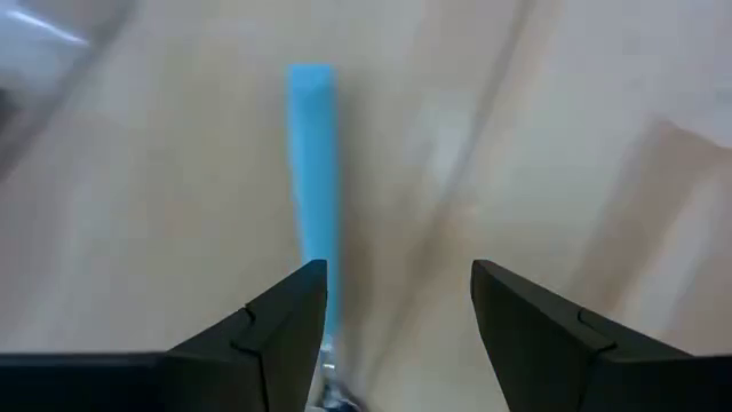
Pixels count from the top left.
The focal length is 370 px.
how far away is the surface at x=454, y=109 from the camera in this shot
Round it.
Roughly 0.13 metres.

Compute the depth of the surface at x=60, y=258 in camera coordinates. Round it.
Roughly 0.12 metres.

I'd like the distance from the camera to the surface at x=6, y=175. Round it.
Roughly 0.12 metres.

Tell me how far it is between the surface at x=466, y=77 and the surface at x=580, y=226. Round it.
Roughly 0.07 metres.

